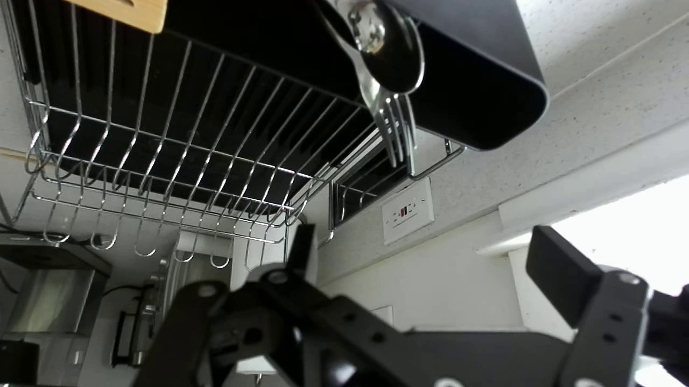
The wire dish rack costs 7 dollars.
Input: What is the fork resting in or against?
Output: A black container
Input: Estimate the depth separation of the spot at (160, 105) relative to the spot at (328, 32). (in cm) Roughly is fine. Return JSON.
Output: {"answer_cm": 16}
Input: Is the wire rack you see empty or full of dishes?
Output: Mostly empty of dishes
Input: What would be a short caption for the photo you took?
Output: Cutlery and a wire rack in a kitchen
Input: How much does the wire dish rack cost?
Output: 7 dollars
